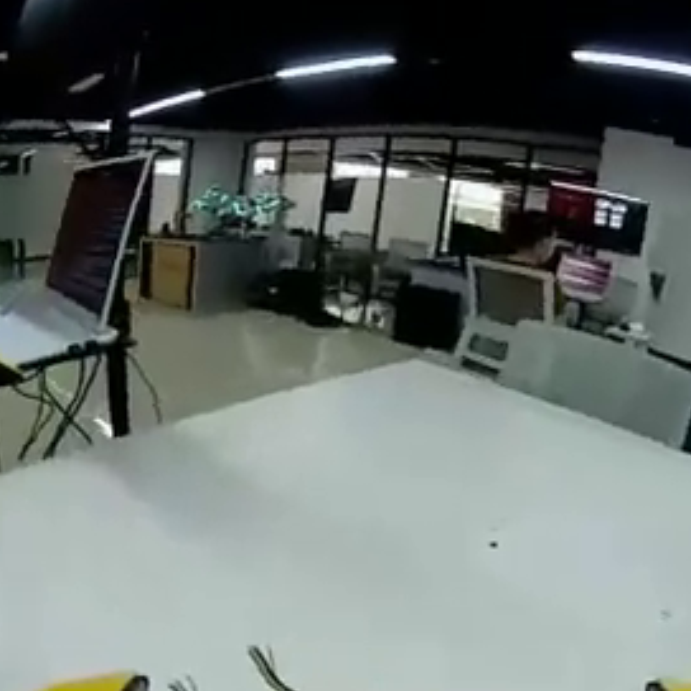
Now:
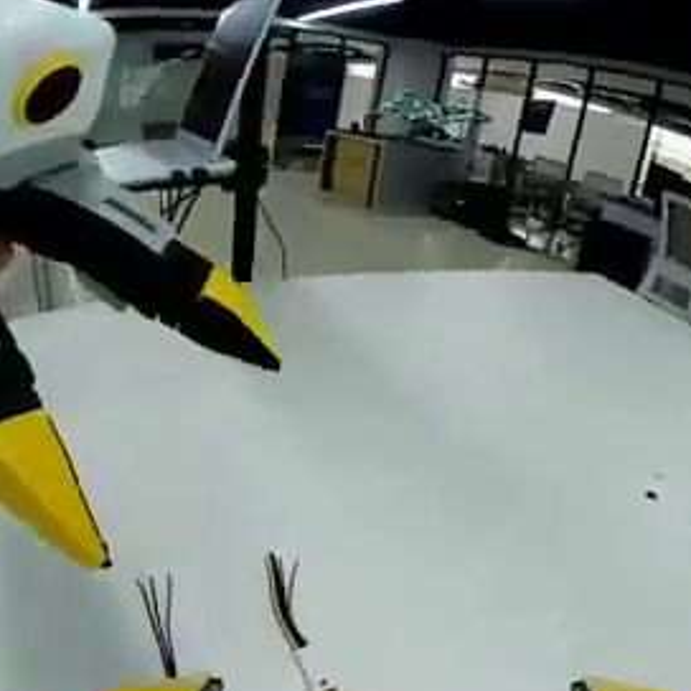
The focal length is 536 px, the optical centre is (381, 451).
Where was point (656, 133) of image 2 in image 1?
[455, 186]
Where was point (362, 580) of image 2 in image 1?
[314, 647]
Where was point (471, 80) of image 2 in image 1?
[273, 164]
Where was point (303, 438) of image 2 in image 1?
[235, 559]
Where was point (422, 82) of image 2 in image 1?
[227, 173]
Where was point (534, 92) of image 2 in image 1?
[335, 168]
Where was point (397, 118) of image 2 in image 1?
[207, 215]
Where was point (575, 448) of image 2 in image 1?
[430, 521]
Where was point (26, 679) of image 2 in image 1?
out of view
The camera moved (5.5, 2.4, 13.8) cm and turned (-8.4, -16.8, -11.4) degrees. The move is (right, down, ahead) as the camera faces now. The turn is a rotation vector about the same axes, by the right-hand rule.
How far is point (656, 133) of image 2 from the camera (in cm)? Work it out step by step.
In image 1: (455, 186)
Lens distortion: too large to triangulate
Depth ≈ 411.3 cm
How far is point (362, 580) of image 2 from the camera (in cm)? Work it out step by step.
In image 1: (314, 647)
Lens distortion: too large to triangulate
Depth ≈ 28.8 cm
